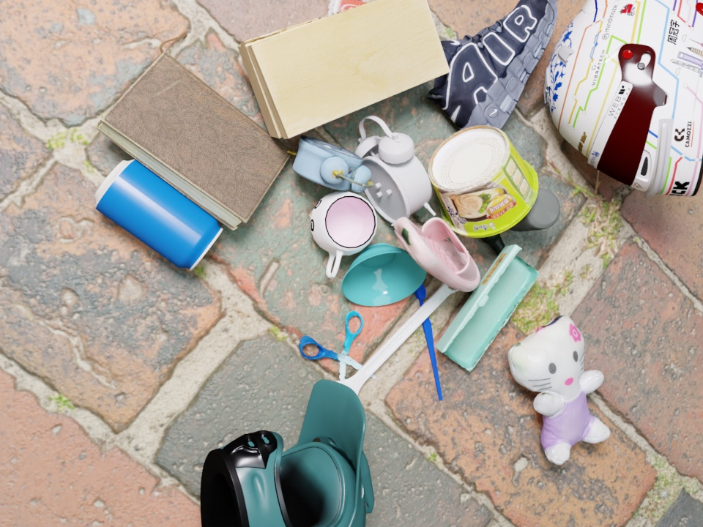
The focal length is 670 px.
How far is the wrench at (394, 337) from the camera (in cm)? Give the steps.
Edge pixels: (348, 387), (452, 289)
True size across the line of sight ≈ 20.9 cm
Apparent size = √((452 − 348)² + (387 − 289)²) = 143 px
Depth = focal length × true size / apparent size = 670 × 20.9 / 143 = 97.9 cm
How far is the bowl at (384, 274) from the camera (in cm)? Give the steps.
Edge pixels: (344, 274), (426, 274)
True size across the line of sight ≈ 11.6 cm
Apparent size = 426 − 344 = 82 px
Depth = focal length × true size / apparent size = 670 × 11.6 / 82 = 94.8 cm
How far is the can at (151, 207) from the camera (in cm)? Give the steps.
Edge pixels: (106, 177), (207, 252)
True size across the line of sight ≈ 16.0 cm
Apparent size = √((207 − 106)² + (252 − 177)²) = 126 px
Depth = focal length × true size / apparent size = 670 × 16.0 / 126 = 85.1 cm
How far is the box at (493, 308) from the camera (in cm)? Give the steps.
Edge pixels: (521, 249), (446, 355)
True size across the line of sight ≈ 19.1 cm
Apparent size = √((521 − 446)² + (355 − 249)²) = 130 px
Depth = focal length × true size / apparent size = 670 × 19.1 / 130 = 98.4 cm
